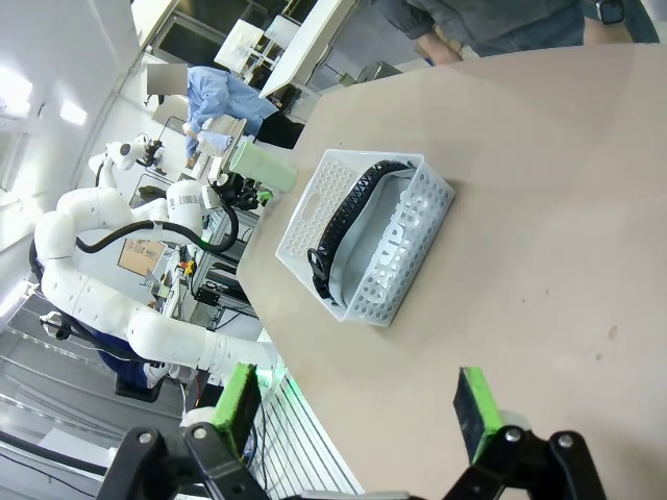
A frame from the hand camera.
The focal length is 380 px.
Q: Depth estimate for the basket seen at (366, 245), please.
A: 460 millimetres
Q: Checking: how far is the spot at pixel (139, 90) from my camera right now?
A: 4469 millimetres
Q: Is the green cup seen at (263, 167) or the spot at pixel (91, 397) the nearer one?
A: the green cup seen at (263, 167)
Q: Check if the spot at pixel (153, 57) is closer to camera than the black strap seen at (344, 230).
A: no
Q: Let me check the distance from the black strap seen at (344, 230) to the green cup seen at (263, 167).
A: 531 millimetres
